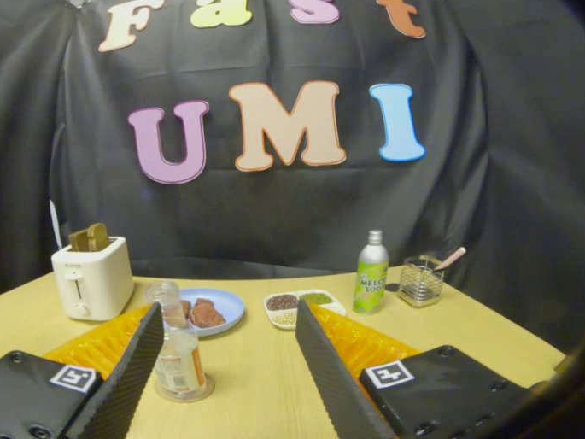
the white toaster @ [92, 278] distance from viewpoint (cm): 39.7
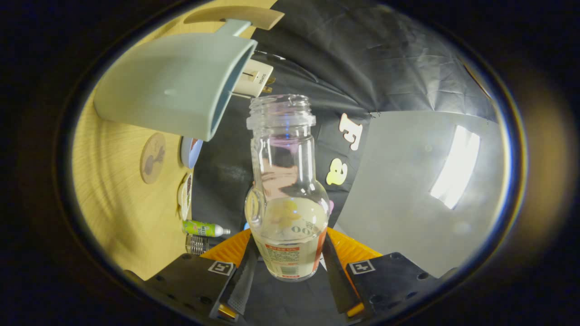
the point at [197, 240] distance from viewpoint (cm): 43.1
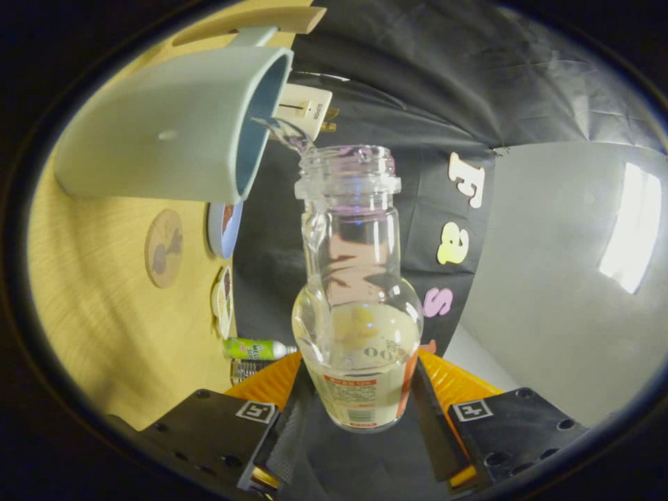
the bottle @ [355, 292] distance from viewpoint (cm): 8.7
